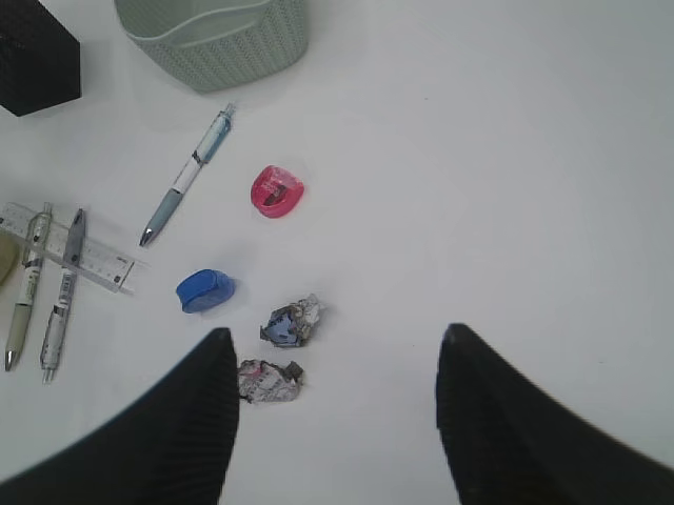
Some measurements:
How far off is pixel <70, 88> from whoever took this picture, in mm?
509 mm, roughly.
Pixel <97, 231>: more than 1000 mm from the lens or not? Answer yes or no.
no
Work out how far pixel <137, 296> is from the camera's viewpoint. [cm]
43 cm.
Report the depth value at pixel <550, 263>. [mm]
Roughly 376 mm from the viewpoint.
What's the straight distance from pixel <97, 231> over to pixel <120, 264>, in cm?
roughly 4 cm
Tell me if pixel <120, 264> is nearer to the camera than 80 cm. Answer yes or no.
yes
